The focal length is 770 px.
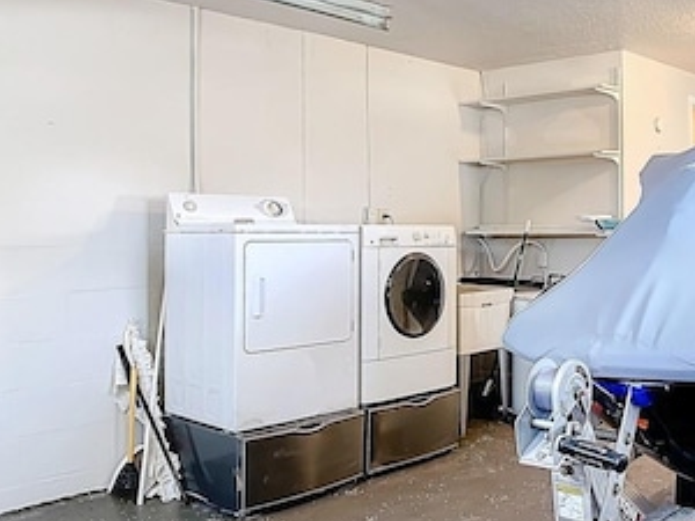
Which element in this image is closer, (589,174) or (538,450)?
(538,450)

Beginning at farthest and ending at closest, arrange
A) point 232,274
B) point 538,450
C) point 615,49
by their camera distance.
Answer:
point 615,49
point 232,274
point 538,450

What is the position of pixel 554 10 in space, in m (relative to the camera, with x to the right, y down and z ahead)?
(1.26, -1.53, 4.45)

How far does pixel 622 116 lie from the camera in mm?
5435

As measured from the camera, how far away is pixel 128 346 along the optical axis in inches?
176

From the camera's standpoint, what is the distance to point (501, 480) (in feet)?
14.0

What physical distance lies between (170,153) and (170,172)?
0.11 metres

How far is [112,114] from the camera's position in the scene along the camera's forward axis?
450 cm

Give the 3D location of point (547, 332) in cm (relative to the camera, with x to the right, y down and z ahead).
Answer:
(60, 21, 226)

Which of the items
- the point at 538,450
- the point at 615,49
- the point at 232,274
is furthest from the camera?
the point at 615,49

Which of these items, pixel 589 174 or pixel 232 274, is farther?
pixel 589 174

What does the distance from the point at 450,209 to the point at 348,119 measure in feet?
4.11

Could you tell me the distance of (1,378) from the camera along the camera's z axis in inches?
166

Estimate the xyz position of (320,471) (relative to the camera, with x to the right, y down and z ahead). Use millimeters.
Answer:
(-105, 1083, 4199)

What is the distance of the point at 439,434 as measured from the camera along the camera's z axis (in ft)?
15.8

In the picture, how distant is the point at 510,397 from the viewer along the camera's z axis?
569 centimetres

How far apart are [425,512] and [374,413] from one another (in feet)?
2.53

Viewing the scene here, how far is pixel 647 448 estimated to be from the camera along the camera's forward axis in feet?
7.49

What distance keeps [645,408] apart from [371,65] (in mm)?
3996

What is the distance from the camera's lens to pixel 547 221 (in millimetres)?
6150

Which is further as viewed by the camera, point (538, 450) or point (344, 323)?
point (344, 323)

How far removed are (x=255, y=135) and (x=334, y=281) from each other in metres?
1.28

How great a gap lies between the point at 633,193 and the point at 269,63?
9.10ft
